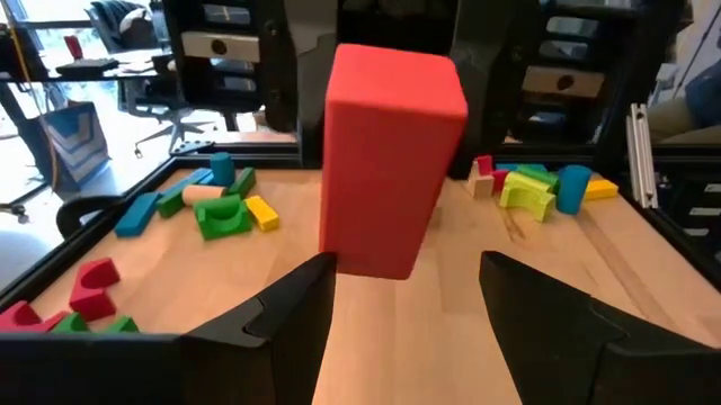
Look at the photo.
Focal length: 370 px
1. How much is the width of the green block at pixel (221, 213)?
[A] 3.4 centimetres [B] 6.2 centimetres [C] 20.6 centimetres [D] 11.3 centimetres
B
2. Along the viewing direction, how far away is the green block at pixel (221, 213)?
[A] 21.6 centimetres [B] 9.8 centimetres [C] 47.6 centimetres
C
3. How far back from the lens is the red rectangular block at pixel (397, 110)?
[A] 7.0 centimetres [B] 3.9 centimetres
A
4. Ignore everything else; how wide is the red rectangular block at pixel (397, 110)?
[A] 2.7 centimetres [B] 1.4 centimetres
A
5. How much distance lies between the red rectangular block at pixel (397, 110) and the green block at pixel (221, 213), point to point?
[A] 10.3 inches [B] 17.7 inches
B
